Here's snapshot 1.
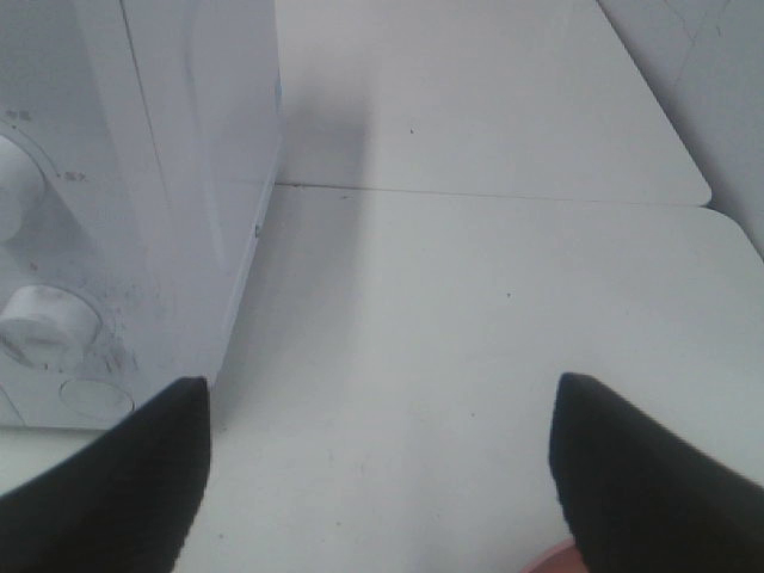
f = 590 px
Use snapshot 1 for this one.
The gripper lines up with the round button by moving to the left.
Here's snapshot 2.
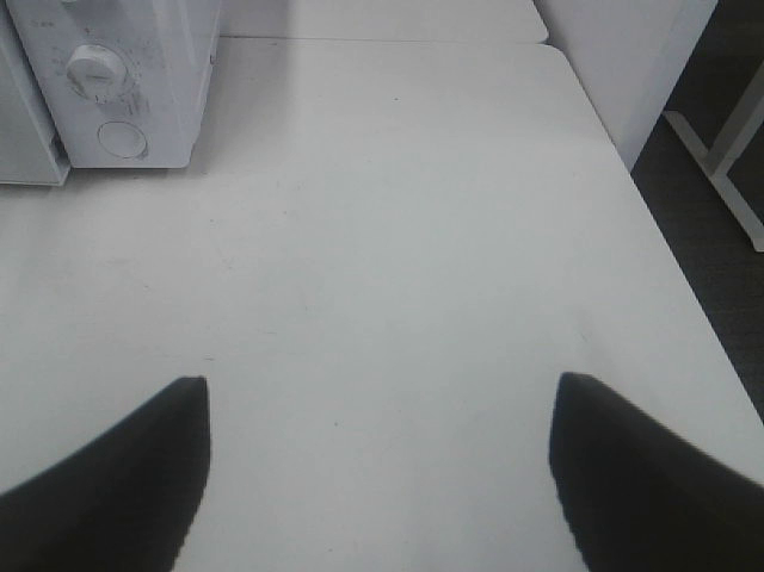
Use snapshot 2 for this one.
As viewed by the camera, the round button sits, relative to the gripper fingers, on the left.
